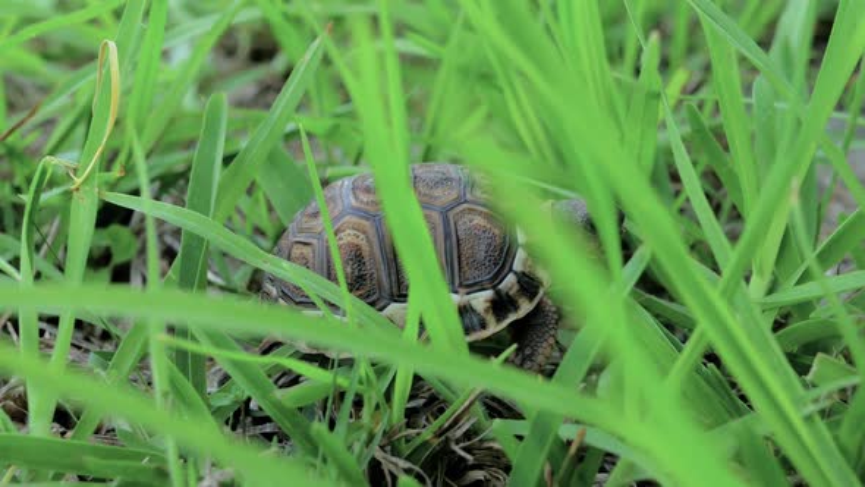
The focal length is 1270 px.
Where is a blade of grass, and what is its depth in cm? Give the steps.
Pixel: (84, 206)
Edge pixels: (46, 420), (110, 44)
Size in the image = √((110 − 46)² + (420 − 44)²) = 381 px
True size ≈ 11.8 cm
Distance = focal length × true size ÷ size in the image = 1270 × 11.8 ÷ 381 = 39.3 cm
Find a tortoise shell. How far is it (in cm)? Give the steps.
Pixel: (453, 233)
Edge pixels: (283, 233), (544, 277)
Size in the image = √((544 − 283)² + (277 − 233)²) = 265 px
True size ≈ 9.5 cm
Distance = focal length × true size ÷ size in the image = 1270 × 9.5 ÷ 265 = 45.5 cm
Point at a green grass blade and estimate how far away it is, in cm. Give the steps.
Pixel: (201, 206)
Edge pixels: (192, 385), (213, 97)
Size in the image = √((213 − 192)² + (385 − 97)²) = 289 px
True size ≈ 9.2 cm
Distance = focal length × true size ÷ size in the image = 1270 × 9.2 ÷ 289 = 40.4 cm
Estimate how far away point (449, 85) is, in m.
0.50
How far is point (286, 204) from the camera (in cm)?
48.7
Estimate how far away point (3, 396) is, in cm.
40.6
